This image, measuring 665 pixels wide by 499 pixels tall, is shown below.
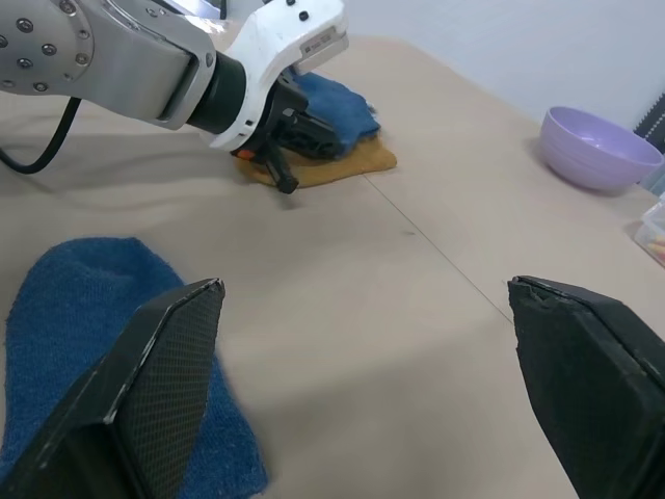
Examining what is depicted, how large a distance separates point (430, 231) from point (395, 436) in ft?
0.57

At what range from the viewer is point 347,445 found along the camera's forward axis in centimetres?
17.4

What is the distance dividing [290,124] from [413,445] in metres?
0.20

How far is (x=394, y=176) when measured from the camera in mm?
361

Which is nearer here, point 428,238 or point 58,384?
point 58,384

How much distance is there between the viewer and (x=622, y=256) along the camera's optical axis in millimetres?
359

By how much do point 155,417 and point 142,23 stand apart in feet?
0.62

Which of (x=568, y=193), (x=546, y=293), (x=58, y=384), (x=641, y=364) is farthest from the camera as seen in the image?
(x=568, y=193)

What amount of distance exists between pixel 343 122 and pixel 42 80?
8.97 inches

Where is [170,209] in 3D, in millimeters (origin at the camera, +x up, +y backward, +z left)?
(25, -253, 97)

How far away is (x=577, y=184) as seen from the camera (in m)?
0.44

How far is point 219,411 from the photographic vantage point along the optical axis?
0.17m

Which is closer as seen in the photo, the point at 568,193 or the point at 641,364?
the point at 641,364

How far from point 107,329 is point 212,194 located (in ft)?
0.39

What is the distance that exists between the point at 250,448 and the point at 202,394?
3.44 inches

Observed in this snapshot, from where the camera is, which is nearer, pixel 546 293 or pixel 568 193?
pixel 546 293

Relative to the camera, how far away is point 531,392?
0.09 m

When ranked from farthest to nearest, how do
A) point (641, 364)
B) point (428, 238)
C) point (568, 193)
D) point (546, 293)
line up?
point (568, 193), point (428, 238), point (546, 293), point (641, 364)

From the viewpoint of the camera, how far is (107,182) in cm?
25.8

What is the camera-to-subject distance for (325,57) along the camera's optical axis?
9.99 inches

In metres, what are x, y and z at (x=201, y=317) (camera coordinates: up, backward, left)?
(-0.014, -0.086, 0.026)

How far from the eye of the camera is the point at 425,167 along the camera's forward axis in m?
0.39

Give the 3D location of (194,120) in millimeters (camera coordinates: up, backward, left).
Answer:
(78, -243, 79)
